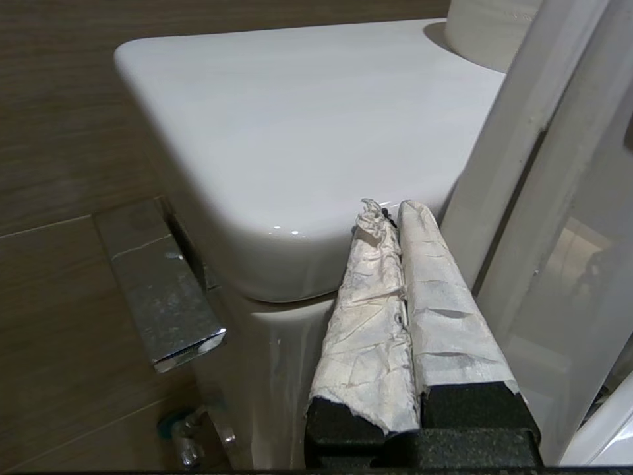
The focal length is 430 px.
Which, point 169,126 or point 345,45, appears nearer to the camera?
point 169,126

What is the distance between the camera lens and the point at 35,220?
0.34m

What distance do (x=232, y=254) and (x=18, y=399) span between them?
17.63 inches

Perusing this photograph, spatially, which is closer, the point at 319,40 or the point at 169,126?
the point at 169,126

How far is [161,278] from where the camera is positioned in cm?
15.5

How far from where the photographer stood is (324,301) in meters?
0.14

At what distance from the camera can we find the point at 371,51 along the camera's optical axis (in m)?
0.23

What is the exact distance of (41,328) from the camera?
0.40 metres

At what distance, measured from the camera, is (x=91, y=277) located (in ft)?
1.30

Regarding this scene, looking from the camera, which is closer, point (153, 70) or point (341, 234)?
point (341, 234)

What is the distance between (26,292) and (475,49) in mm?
388

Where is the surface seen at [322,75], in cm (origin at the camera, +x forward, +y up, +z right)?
(19.6, 7.4, 0.3)

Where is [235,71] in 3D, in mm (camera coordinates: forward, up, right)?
(191, 73, -35)

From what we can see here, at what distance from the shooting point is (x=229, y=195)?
125 mm

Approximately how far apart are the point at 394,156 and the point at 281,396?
0.322 ft

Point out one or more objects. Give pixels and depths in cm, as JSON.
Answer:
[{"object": "cistern", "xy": [301, 132], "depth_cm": 15.3}, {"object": "chrome flush lever", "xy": [159, 290], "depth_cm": 15.1}]

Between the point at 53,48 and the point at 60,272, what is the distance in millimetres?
186

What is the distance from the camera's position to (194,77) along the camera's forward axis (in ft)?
0.60
